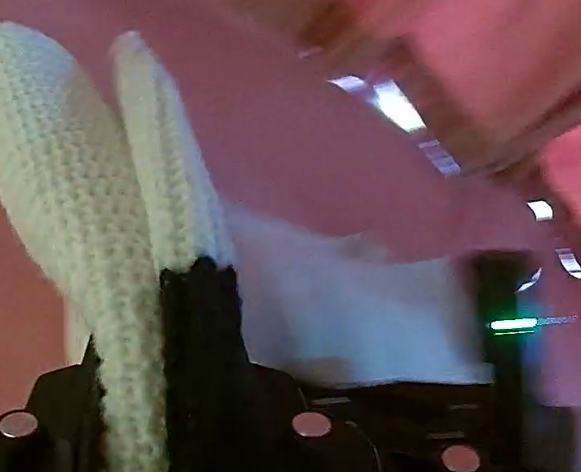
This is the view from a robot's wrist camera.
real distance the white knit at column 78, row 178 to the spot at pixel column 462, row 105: 57cm
